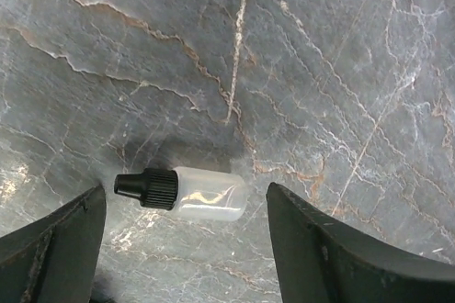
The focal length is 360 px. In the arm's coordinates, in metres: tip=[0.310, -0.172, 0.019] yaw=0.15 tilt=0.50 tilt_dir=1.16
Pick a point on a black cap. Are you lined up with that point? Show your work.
Black cap: pixel (153, 186)
Spot straight below the gripper: (185, 195)
Gap right in the picture ≈ -0.014 m
Gap up in the picture ≈ 0.009 m
Picture right, in the arm's axes = (cos(yaw), sin(yaw)) = (cos(0.15), sin(0.15)) = (0.989, 0.149)
Picture up, in the arm's axes = (-sin(yaw), cos(yaw)) = (-0.149, 0.989)
Move = gap right × picture right + gap up × picture up = -0.014 × (0.989, 0.149) + 0.009 × (-0.149, 0.989) = (-0.015, 0.007) m
New position = tip + move = (0.310, -0.172) + (-0.015, 0.007) = (0.295, -0.165) m
Distance to move = √((-0.015)² + 0.007²) = 0.017 m
Lined up (within 0.02 m)? 0.017 < 0.02, so yes
